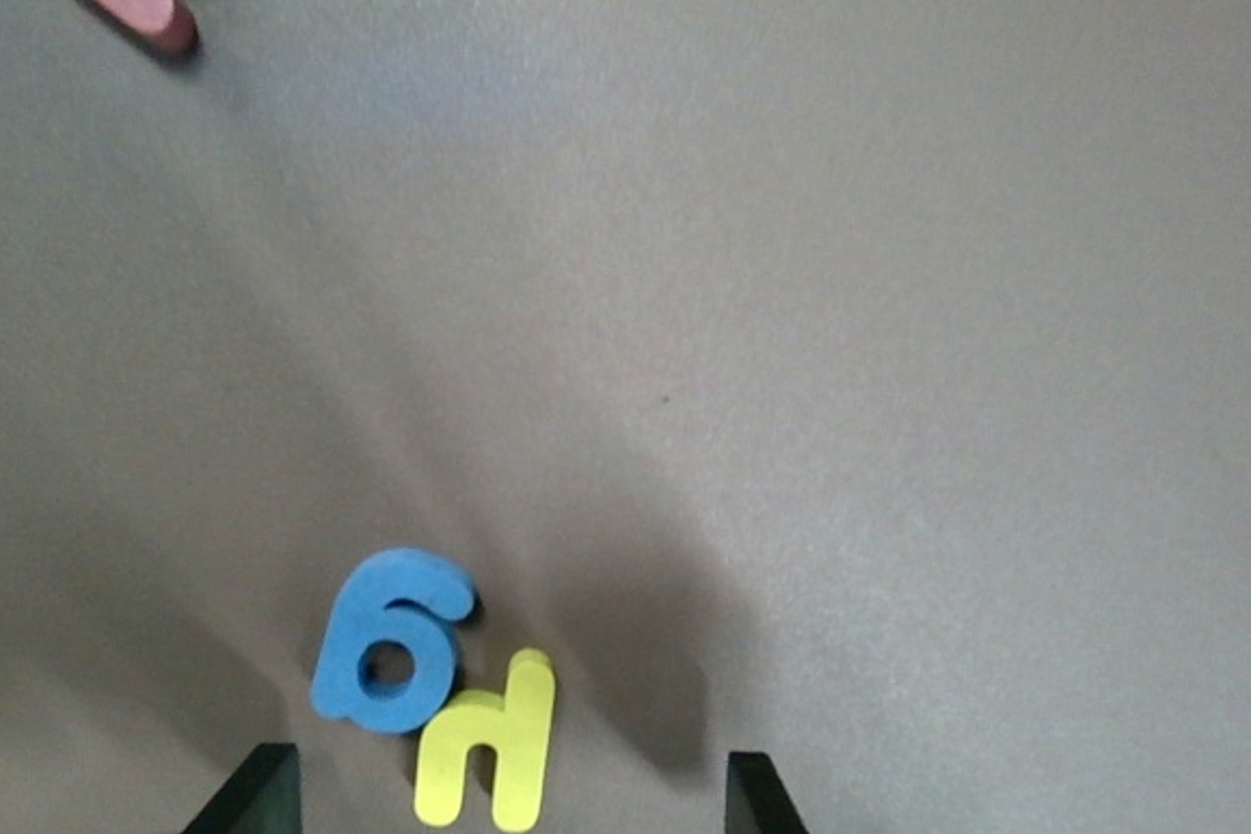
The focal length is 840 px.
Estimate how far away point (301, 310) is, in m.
0.141
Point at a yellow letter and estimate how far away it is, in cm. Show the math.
Pixel: (508, 722)
Endpoints: (425, 730), (547, 745)
Size in pixels = √((547 − 425)² + (745 − 730)²) = 123 px
Real size ≈ 2.2 cm
Distance = focal length × real size ÷ size in pixels = 840 × 2.2 ÷ 123 = 15.0 cm
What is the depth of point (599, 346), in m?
0.144
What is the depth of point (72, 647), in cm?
15.0
